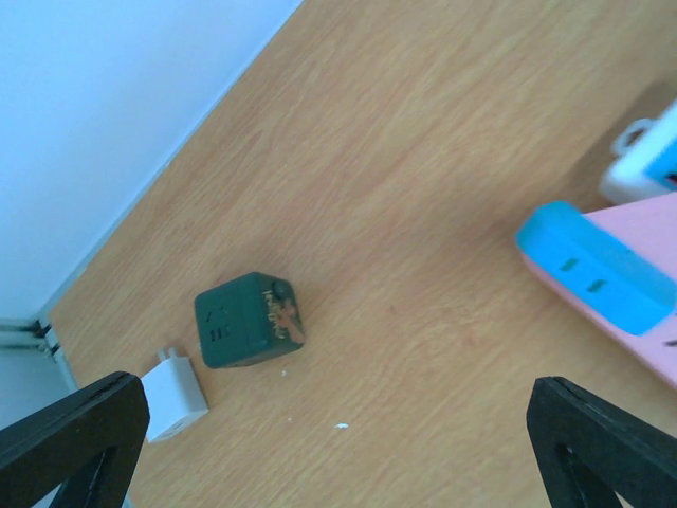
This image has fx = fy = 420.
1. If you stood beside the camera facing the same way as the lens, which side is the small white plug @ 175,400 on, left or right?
left
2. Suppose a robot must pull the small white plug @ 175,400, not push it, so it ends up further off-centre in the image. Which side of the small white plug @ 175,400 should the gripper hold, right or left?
left
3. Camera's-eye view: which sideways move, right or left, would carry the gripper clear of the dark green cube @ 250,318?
right
